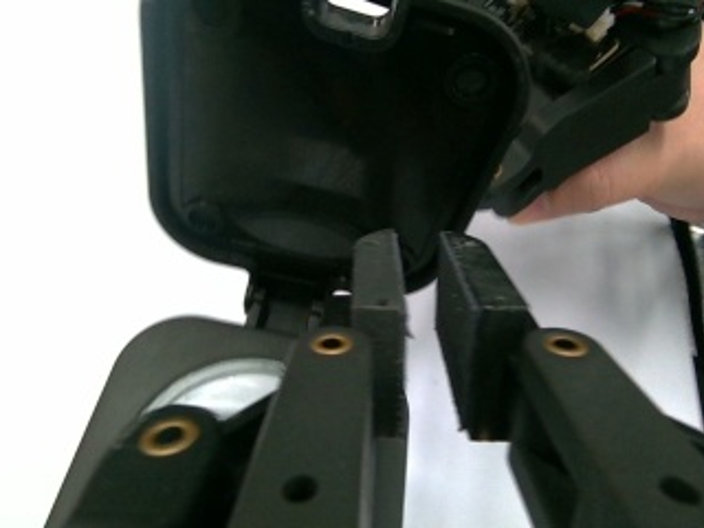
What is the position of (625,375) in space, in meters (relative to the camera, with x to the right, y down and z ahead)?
(0.037, 0.015, 0.063)

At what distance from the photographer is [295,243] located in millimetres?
114

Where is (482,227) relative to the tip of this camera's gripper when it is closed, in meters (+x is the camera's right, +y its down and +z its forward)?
(0.062, -0.023, 0.165)

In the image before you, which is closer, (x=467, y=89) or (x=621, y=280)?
(x=467, y=89)

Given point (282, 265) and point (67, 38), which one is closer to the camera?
point (282, 265)

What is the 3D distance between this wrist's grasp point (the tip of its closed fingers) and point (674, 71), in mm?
91

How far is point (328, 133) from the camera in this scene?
0.10m

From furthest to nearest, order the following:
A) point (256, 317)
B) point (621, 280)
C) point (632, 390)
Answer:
1. point (621, 280)
2. point (256, 317)
3. point (632, 390)

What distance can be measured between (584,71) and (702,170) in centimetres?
6.5

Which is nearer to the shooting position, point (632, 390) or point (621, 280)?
point (632, 390)

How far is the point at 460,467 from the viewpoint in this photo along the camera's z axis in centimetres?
19.9

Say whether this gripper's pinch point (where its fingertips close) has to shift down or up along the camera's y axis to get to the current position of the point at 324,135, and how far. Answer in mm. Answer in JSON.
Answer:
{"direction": "up", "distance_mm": 29}

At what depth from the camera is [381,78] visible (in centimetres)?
9.1

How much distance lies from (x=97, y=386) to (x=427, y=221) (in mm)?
158

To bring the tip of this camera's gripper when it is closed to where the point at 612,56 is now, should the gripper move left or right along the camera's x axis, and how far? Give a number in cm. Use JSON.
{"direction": "right", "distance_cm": 5.8}

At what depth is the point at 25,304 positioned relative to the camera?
0.20m

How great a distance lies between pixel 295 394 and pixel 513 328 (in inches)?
1.40

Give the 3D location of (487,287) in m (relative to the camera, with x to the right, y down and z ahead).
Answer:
(0.023, 0.004, 0.079)

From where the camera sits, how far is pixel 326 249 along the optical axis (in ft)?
0.34

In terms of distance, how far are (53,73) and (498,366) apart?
300mm

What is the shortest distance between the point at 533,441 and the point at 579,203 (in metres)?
0.11

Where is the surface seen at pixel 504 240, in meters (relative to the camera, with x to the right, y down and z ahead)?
(0.089, -0.013, 0.274)

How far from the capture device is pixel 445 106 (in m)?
0.09

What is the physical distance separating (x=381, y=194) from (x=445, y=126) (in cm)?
2.0

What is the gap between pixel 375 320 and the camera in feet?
0.25

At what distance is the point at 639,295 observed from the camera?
0.27 meters

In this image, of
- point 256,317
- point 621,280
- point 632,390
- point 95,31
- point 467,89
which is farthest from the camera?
point 95,31
